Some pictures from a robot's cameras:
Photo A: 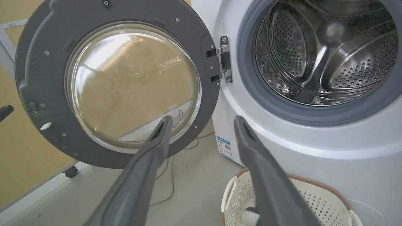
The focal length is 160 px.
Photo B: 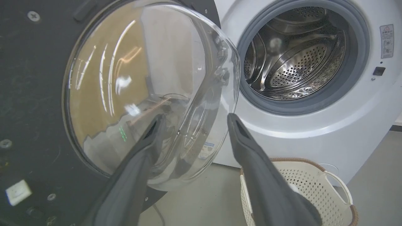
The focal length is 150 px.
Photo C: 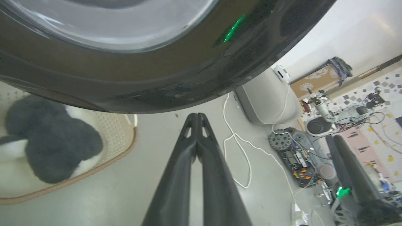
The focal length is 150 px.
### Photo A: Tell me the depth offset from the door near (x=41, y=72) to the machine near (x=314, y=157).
The gap is 11.6 centimetres.

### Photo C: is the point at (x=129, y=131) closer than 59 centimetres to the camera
yes

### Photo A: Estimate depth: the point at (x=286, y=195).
Roughly 6.1 centimetres.

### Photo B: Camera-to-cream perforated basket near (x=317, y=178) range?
Somewhere near 51.7 centimetres.

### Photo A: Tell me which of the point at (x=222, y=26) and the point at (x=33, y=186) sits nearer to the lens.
The point at (x=222, y=26), by the look of it.

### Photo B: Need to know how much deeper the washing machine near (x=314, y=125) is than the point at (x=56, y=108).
34.5 centimetres.

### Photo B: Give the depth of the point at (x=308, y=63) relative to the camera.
That's 70.8 centimetres.

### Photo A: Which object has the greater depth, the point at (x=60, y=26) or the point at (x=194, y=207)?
Farther: the point at (x=194, y=207)

